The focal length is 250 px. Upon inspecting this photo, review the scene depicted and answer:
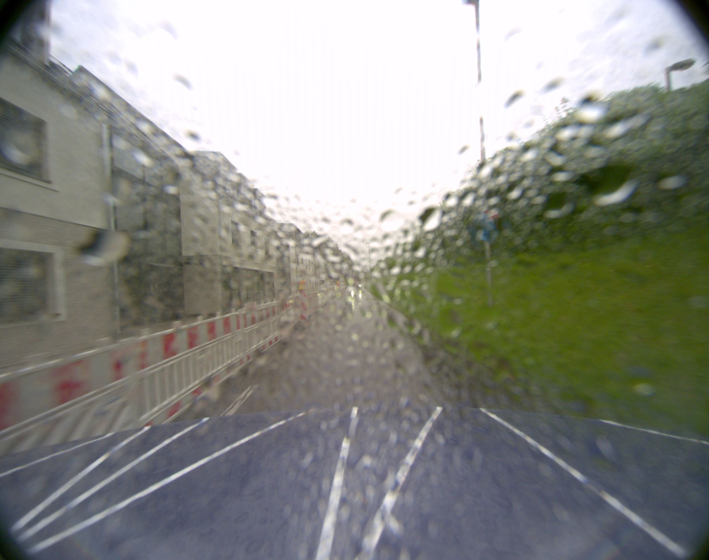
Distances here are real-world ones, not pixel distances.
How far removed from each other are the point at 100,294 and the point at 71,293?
67cm

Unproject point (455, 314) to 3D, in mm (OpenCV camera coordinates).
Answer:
(3077, 976, 7670)

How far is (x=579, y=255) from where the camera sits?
6.63 m

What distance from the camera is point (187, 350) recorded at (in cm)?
301

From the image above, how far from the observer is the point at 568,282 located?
5529 millimetres

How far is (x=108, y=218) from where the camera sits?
666 centimetres

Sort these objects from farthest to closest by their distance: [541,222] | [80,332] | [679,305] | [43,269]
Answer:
[541,222]
[80,332]
[43,269]
[679,305]

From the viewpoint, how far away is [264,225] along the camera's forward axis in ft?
60.7

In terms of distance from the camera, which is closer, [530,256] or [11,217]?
[11,217]

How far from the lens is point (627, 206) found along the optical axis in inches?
217

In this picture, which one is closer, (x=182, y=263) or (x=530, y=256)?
(x=530, y=256)

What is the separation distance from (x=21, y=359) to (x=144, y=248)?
242 inches

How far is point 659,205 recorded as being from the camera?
16.5 feet

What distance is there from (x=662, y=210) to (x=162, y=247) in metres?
17.0

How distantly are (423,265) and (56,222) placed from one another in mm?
20891

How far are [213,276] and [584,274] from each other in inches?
569

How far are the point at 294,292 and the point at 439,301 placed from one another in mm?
20470

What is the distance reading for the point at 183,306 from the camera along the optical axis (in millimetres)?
11882

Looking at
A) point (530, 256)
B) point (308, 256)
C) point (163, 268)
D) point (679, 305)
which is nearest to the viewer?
point (679, 305)

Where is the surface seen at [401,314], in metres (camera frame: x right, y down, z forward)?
(2.10, 1.42, 11.32)

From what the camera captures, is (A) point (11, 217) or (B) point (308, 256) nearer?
(A) point (11, 217)

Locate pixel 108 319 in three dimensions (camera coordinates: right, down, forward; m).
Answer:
(-6.45, 0.95, 6.48)

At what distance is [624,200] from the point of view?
5.48 meters
